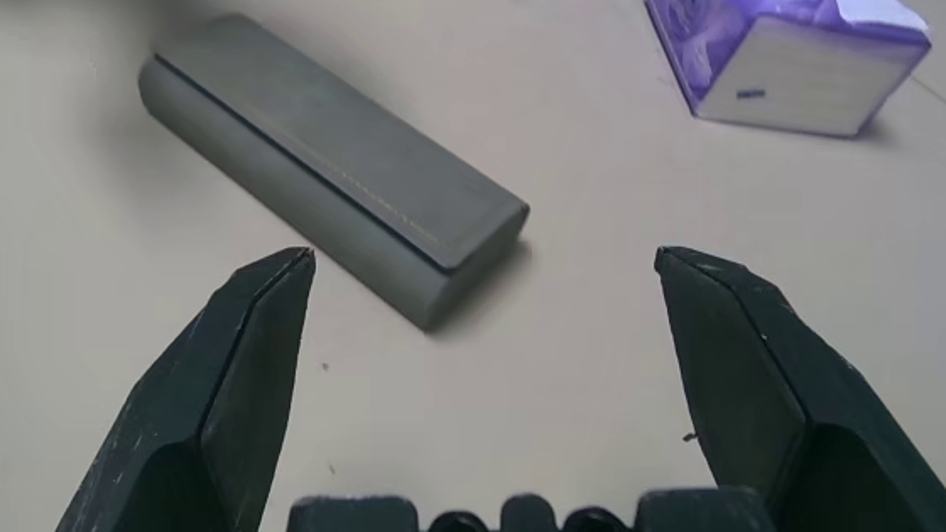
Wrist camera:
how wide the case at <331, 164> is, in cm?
Roughly 6 cm
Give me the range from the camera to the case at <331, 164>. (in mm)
Roughly 231 mm
